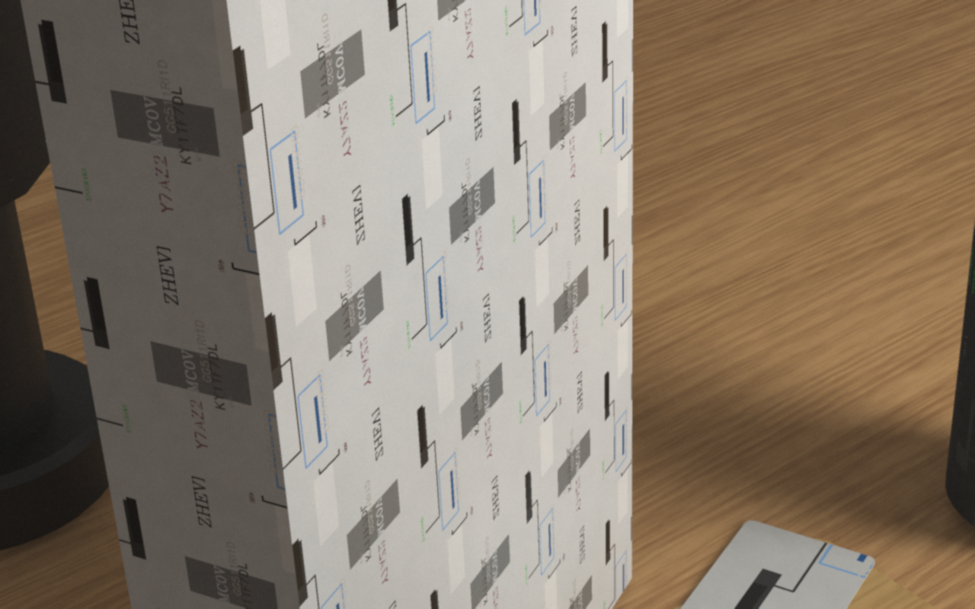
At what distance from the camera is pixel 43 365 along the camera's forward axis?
72.1cm

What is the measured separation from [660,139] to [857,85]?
0.471 ft

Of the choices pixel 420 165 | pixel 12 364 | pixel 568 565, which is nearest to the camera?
pixel 420 165

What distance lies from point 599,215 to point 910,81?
1.872ft

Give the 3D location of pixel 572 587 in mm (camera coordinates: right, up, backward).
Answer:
(30, -99, -613)

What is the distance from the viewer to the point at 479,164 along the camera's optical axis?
0.476 meters

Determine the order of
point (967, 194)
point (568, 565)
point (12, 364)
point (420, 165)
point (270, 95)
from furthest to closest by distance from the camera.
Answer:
point (967, 194) > point (12, 364) > point (568, 565) > point (420, 165) > point (270, 95)

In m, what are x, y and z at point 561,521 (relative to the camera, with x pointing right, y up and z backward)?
(0.025, -0.073, -0.589)

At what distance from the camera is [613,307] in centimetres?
59.5

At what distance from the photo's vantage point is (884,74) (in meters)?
1.089

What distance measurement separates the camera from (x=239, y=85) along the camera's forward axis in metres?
0.363

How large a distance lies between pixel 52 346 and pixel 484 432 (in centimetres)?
39.0

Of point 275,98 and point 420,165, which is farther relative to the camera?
point 420,165

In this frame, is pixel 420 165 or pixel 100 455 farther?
pixel 100 455

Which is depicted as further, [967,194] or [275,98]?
[967,194]

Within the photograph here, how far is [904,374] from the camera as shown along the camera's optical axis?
79.3cm

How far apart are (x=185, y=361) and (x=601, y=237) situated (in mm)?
199

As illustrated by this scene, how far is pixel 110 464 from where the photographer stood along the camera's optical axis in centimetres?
43.8

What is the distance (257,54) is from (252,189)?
0.096 feet

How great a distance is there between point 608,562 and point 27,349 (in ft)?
0.818

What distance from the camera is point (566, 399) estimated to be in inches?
22.48

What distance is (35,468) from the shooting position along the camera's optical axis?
2.287 ft

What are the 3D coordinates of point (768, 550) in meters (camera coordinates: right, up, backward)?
(0.110, -0.096, -0.685)
